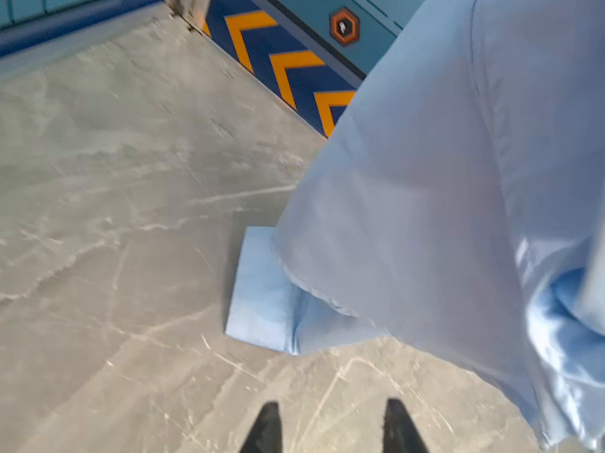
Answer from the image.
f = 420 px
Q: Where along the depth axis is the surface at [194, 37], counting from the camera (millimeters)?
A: It's roughly 547mm from the lens.
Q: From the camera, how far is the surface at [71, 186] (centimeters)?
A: Looks like 39.2cm.
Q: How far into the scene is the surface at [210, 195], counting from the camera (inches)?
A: About 17.5in.
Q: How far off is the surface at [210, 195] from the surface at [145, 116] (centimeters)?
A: roughly 10.9cm
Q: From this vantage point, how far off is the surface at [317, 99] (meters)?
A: 0.599m.
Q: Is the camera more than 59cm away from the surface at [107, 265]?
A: nope
